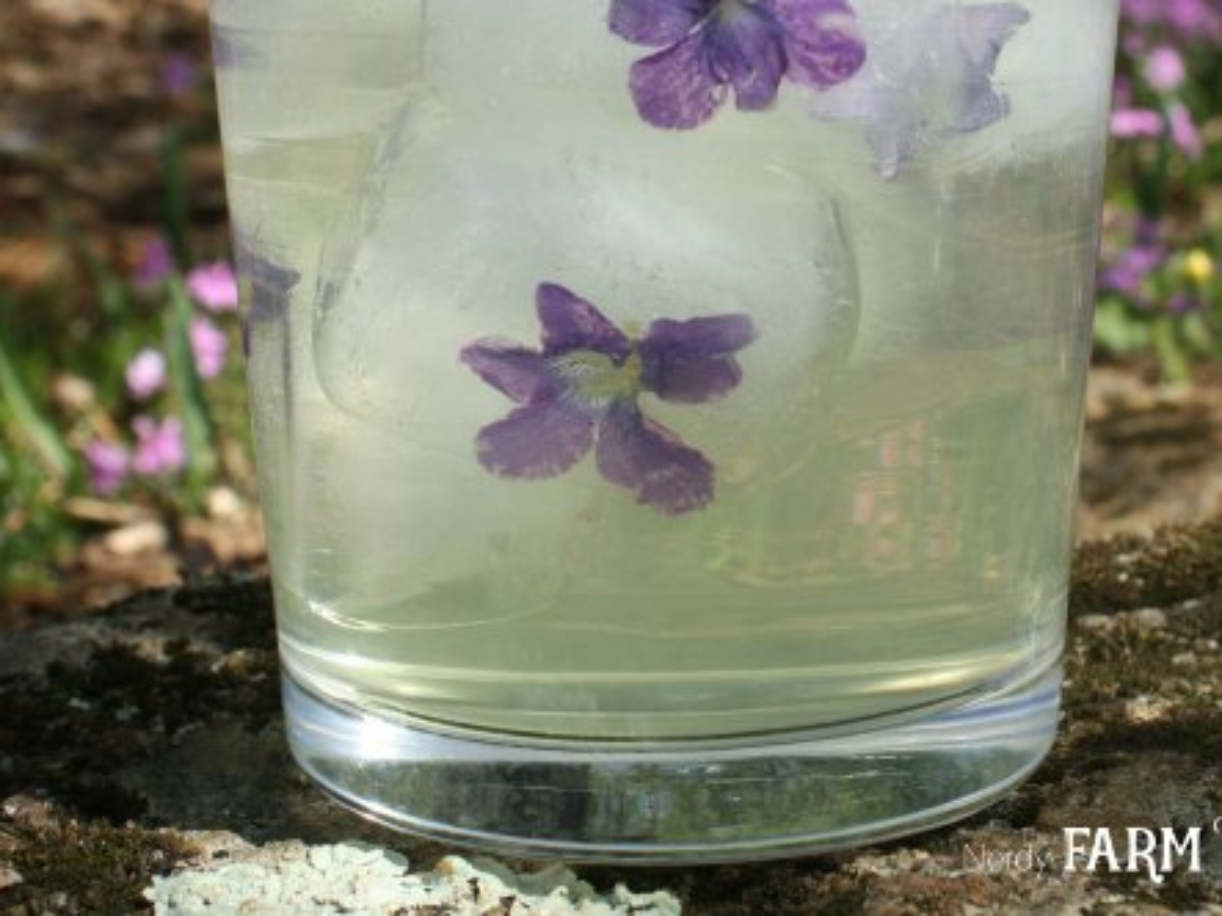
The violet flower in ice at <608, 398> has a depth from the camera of 28.8 cm.
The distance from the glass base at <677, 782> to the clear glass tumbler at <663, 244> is 4.9 cm.
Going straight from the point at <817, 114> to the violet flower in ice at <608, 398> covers 3.1 cm.
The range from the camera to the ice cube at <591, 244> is 28.5 cm.
